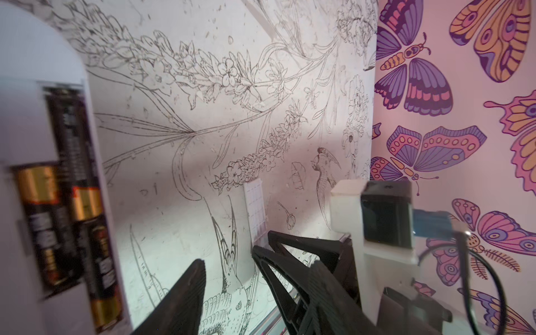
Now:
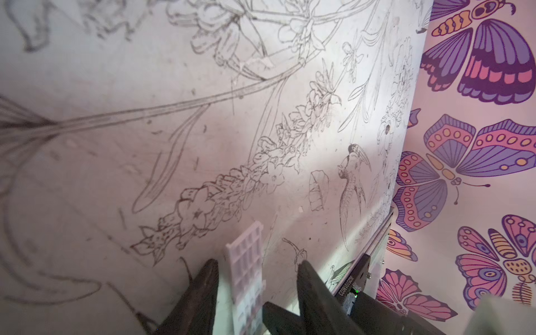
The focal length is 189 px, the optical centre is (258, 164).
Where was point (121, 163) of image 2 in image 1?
[210, 147]
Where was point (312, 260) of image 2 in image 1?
[299, 226]
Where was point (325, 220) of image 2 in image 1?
[306, 197]
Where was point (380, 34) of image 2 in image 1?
[331, 78]
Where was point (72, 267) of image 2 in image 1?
[194, 186]
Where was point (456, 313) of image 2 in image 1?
[434, 291]
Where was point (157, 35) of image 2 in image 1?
[222, 99]
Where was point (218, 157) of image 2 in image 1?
[242, 148]
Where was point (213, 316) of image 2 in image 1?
on the gripper
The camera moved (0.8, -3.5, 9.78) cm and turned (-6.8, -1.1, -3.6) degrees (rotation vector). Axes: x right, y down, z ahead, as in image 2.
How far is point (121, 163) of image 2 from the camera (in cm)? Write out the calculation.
In image 1: (210, 147)
Lens distortion: small
Corrected for the turn = (210, 147) rotated by (6.8, 1.1, 3.6) degrees = (215, 121)
Disparity in x = 215 − 121 = 94 px
Pixels from centre = 215 − 258 = -43 px
Depth = (focal length × move right − pixels from centre × move ahead) / disparity = (189 × 0.8 − (-43) × 9.78) / 94 = (151.2 − (-420.54)) / 94 = 571.74 / 94 = 6.1 cm
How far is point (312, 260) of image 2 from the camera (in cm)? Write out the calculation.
In image 1: (299, 226)
Lens distortion: small, but non-square pixels can throw off triangulation
Estimated depth ≈ 18.8 cm
